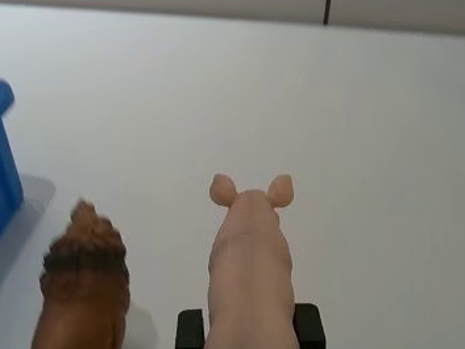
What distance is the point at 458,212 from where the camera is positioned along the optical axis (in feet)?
1.005

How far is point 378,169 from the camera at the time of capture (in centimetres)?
33.7

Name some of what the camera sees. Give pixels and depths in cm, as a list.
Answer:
- pink doll [249, 266]: 16.5 cm
- lion doll [78, 323]: 18.4 cm

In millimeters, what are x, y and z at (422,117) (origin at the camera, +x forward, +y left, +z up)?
(383, -140, 42)

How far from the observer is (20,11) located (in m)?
0.500

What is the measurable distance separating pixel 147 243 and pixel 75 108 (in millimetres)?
148

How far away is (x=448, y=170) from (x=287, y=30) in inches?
8.41

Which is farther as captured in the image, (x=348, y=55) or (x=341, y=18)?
(x=341, y=18)

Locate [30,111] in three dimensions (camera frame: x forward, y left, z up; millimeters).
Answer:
(379, 147, 46)

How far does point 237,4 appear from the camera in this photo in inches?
19.79

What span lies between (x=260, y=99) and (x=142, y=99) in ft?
0.291

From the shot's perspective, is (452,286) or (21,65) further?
(21,65)

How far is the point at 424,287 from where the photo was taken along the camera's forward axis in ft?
0.864

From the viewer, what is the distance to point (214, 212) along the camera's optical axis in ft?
0.996

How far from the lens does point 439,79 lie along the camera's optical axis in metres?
0.424

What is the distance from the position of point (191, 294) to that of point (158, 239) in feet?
0.140

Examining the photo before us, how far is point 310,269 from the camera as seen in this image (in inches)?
10.68

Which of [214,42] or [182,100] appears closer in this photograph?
[182,100]
